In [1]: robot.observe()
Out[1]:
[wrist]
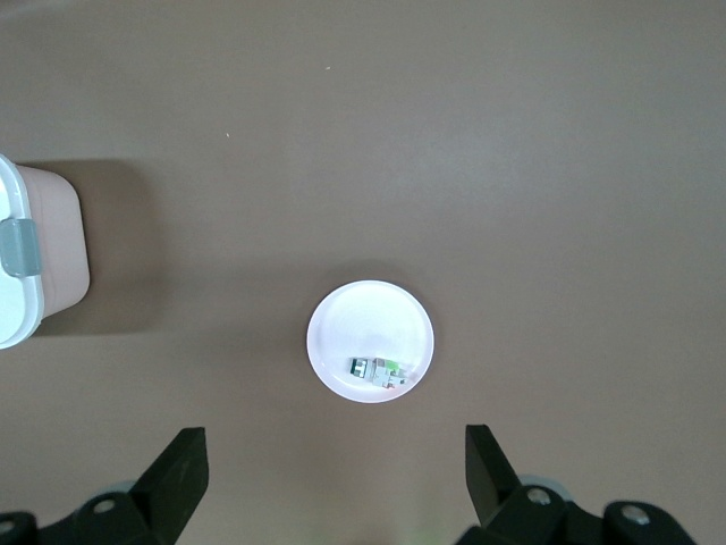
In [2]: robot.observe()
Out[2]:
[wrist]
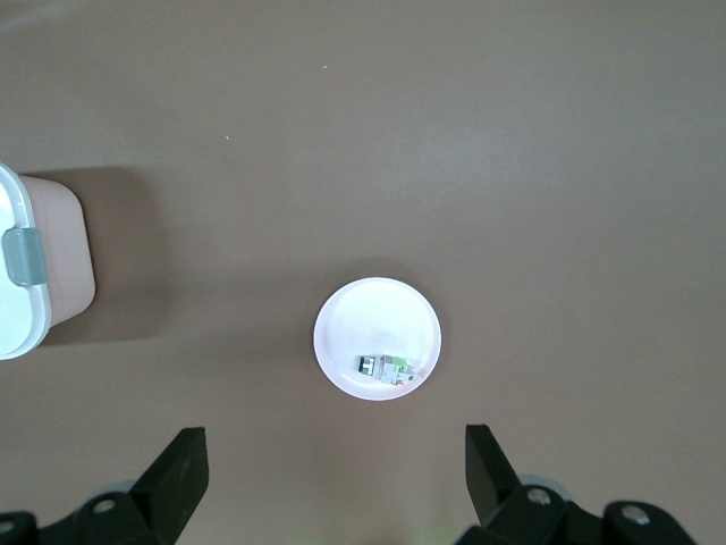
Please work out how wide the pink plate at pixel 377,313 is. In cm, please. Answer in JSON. {"value_cm": 18.4}
